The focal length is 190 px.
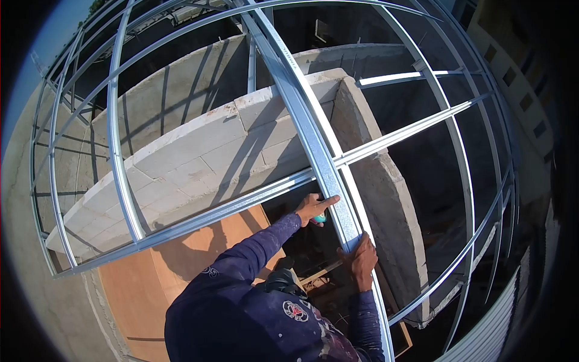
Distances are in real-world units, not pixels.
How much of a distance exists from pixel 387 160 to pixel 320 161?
49.6 cm

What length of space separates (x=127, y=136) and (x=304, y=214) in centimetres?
392.0

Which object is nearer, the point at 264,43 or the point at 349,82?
the point at 349,82

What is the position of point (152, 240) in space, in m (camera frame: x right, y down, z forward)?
(-0.572, 0.276, 0.626)

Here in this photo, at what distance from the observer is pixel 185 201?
4.041 ft

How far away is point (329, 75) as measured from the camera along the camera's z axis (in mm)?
837

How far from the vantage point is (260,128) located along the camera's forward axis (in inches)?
38.49

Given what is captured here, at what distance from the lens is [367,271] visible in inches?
16.72

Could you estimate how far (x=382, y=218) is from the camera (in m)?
1.073

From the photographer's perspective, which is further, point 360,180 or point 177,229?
point 360,180

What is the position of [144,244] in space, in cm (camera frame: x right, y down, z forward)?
(-62.8, 30.6, 62.1)

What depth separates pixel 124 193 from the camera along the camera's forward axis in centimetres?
67.3

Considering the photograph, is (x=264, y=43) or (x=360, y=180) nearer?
(x=264, y=43)

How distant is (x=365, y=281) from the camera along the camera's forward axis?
1.321ft

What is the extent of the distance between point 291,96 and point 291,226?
0.531 m

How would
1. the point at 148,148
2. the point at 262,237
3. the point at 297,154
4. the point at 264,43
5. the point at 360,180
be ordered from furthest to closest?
the point at 297,154, the point at 360,180, the point at 264,43, the point at 148,148, the point at 262,237

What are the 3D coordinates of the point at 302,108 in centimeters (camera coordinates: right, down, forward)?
(7.7, -27.5, 70.7)

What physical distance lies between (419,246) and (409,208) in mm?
254

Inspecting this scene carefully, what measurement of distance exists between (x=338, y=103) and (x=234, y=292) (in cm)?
103.8

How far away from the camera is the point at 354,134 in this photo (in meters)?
1.007

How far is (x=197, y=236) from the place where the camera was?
55.83 inches

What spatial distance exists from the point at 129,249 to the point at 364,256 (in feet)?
3.258

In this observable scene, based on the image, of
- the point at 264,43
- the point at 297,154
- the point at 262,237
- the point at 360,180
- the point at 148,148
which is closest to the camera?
the point at 262,237
